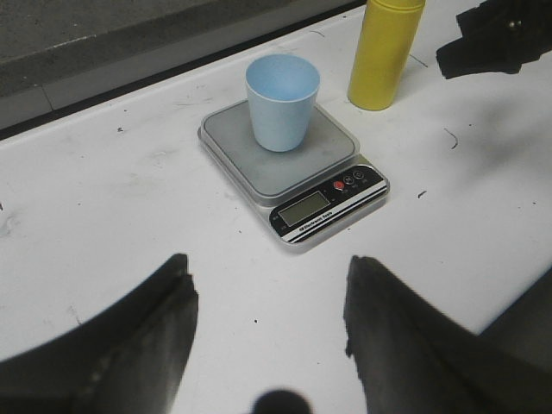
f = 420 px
**Question:** The cup width?
**Answer:** 6.5 cm

**Question:** Need the cup's length.
**Answer:** 10.0 cm

**Question:** How far is the bottle near (390,25) to the cup near (282,82)?
**Answer:** 14.0 cm

